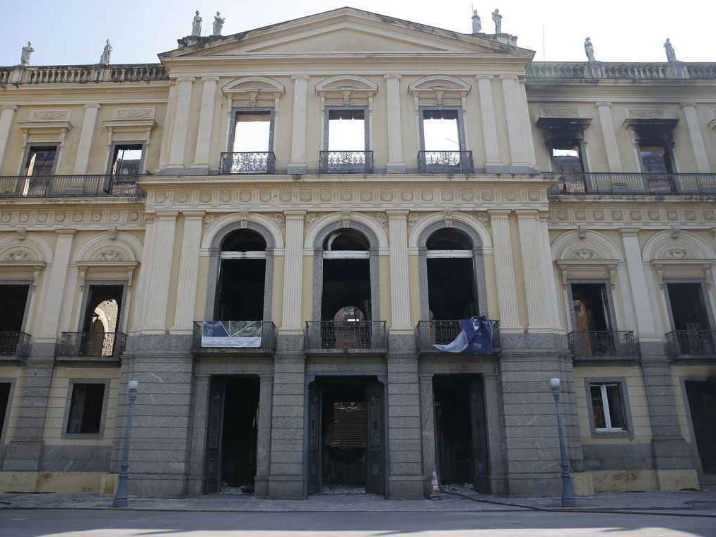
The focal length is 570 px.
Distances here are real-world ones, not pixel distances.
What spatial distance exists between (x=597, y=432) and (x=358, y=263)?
1003 centimetres

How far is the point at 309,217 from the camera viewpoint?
19.4 meters

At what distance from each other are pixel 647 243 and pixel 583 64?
7.93 m

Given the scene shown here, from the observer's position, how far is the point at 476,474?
59.5 ft

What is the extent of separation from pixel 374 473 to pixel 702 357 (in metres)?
11.6

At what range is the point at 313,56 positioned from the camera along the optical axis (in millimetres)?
21105

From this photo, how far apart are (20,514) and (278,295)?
894 centimetres

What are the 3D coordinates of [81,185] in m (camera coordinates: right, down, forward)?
(-10.43, -3.13, 21.35)

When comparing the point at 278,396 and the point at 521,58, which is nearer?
the point at 278,396

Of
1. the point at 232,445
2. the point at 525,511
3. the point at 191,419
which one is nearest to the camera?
the point at 525,511

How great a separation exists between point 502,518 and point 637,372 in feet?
30.4

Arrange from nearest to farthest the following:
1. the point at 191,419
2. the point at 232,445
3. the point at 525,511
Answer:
the point at 525,511 → the point at 191,419 → the point at 232,445

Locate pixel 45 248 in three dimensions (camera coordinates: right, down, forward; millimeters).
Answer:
(-11376, -733, 20586)

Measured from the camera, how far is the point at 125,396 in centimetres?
1790

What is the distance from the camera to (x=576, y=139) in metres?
22.4

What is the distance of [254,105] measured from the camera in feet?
68.7

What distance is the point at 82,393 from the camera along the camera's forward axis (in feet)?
64.0

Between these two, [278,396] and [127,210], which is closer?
[278,396]

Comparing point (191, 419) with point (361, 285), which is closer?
point (191, 419)

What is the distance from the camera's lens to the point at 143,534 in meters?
10.4

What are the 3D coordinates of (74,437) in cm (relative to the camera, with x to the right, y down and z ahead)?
(-929, 555, 1855)

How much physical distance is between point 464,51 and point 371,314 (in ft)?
34.5

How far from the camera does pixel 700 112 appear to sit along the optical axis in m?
23.0
